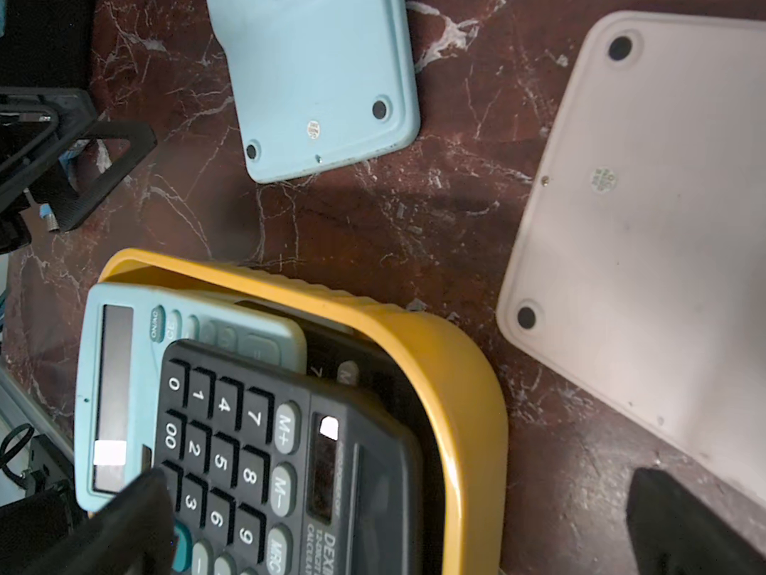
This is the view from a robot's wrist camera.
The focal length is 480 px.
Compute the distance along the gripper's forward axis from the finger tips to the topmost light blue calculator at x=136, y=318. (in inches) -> 5.8 inches or so.
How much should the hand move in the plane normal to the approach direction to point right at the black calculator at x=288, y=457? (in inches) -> To line the gripper up with the black calculator at x=288, y=457 in its own frame, it should move 1.7 inches left and 2.6 inches down.
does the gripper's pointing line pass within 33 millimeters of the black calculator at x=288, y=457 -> no
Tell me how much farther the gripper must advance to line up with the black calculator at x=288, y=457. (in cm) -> 6.1 centimeters forward.
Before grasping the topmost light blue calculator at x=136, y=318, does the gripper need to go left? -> yes
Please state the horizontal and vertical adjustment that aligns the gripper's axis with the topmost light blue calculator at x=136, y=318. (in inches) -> The gripper should go 5.7 inches left and 2.9 inches down.
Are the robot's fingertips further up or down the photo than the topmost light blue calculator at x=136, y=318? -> The robot's fingertips are further down in the photo.
